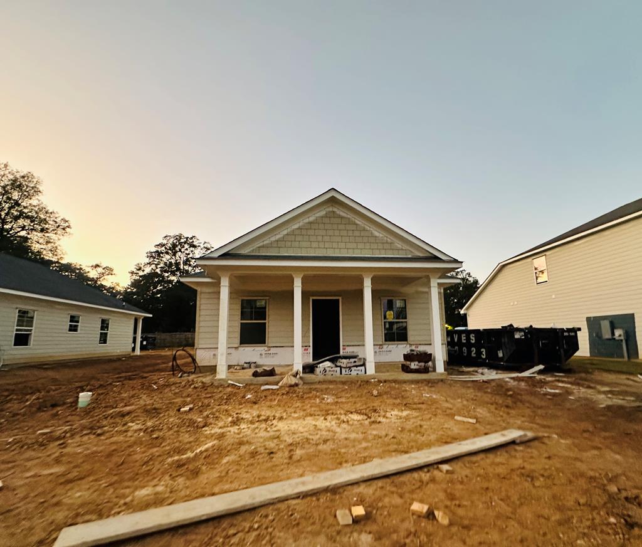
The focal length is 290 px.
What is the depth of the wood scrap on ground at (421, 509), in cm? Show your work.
Endpoints: (410, 506), (430, 512)
Real span ≈ 16.0 cm
Apparent span = √((430 − 410)² + (512 − 506)²) = 21 px
Depth = focal length × real span / apparent span = 290 × 16.0 / 21 = 221.0 cm
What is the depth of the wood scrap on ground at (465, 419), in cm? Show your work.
Endpoints: (454, 417), (476, 421)
Real span ≈ 36.9 cm
Apparent span = √((476 − 454)² + (421 − 417)²) = 22 px
Depth = focal length × real span / apparent span = 290 × 36.9 / 22 = 486.4 cm
